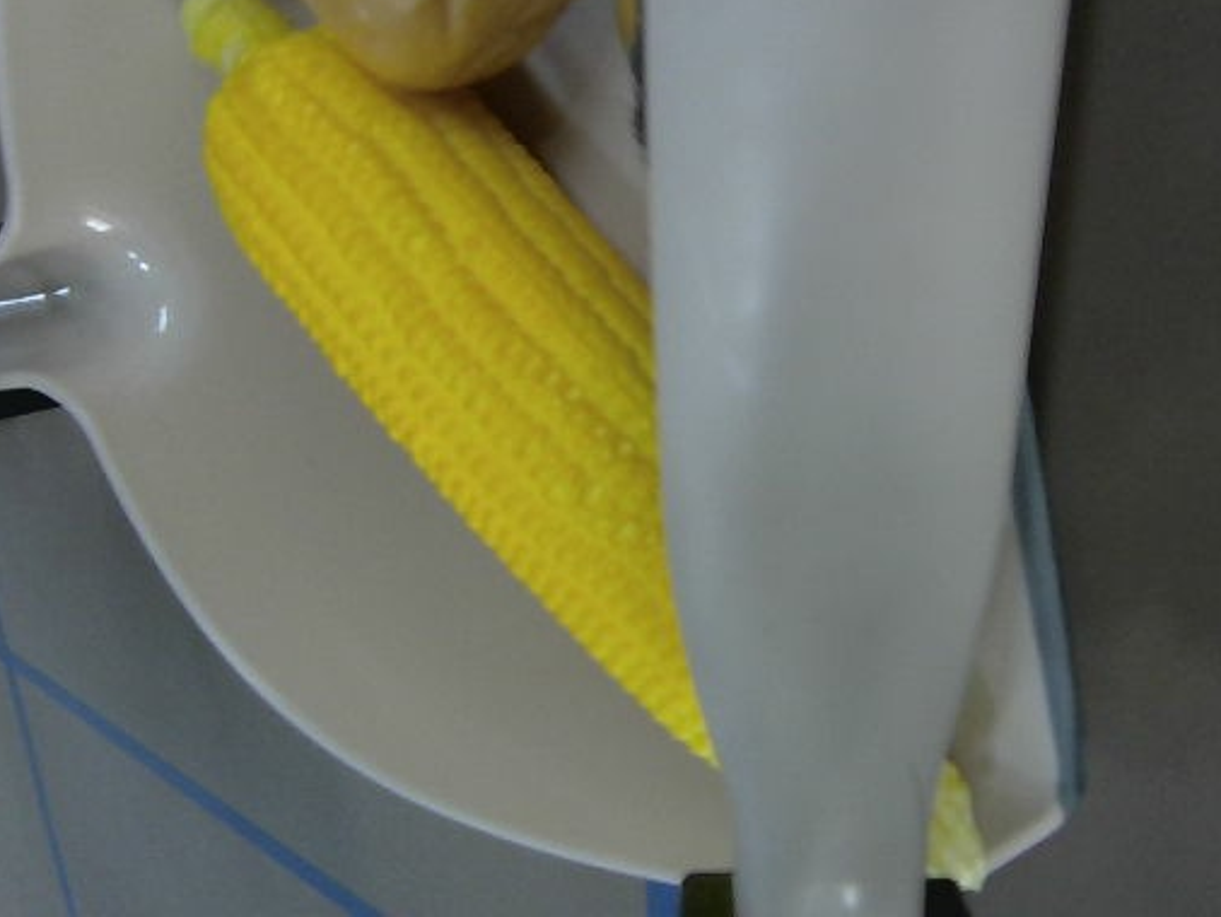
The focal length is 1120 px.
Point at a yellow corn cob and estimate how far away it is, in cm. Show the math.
Position in the image: (425, 252)
Opposite edges: (388, 431), (605, 244)
Size in pixels = sqrt((605 - 388)**2 + (431 - 244)**2) = 286 px
Physical size ~ 5.1 cm
Depth = focal length * physical size / size in pixels = 1120 * 5.1 / 286 = 20.0 cm
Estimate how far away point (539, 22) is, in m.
0.18
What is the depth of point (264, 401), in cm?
24.9
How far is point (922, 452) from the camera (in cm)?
12.2
